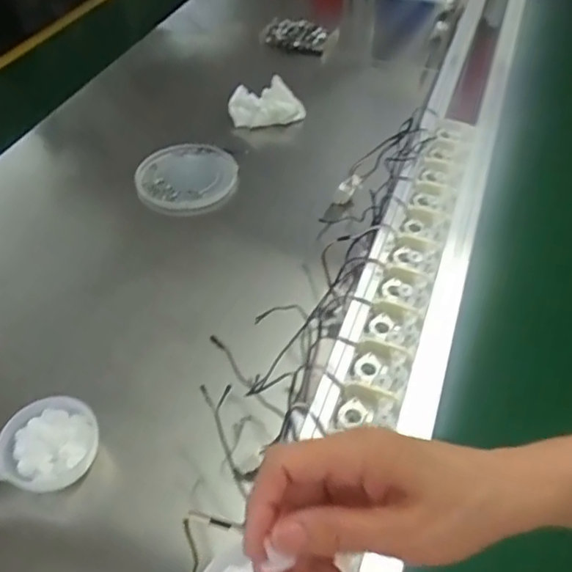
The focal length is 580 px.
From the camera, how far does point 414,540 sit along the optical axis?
0.25 metres

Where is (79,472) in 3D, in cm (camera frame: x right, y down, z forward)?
(-21.2, 19.2, 59.3)

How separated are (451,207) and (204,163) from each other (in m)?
0.48

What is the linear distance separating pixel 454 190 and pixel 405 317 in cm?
22.4

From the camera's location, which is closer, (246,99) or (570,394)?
(570,394)

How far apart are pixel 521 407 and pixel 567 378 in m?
0.05

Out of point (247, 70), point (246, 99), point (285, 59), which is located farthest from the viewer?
point (247, 70)

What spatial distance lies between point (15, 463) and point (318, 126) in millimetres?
1262

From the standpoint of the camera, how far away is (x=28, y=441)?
60.2 centimetres

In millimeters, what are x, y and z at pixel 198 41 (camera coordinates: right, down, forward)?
(-241, -674, 1591)

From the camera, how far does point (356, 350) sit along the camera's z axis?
0.52m

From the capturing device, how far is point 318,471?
10.49 inches

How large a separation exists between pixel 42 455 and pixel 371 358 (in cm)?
35.7

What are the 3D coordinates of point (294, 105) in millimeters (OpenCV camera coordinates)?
(16, -346, 1107)

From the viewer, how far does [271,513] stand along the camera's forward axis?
26.6 cm

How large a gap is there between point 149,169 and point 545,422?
75.2 cm

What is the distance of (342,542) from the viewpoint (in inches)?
10.22

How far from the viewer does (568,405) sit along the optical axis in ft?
1.57

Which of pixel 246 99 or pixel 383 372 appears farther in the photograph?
pixel 246 99

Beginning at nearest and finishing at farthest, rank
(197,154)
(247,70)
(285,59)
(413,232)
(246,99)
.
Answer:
1. (413,232)
2. (197,154)
3. (246,99)
4. (285,59)
5. (247,70)

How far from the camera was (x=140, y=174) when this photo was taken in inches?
39.69

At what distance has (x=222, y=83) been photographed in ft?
5.51

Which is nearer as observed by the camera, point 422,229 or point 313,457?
point 313,457
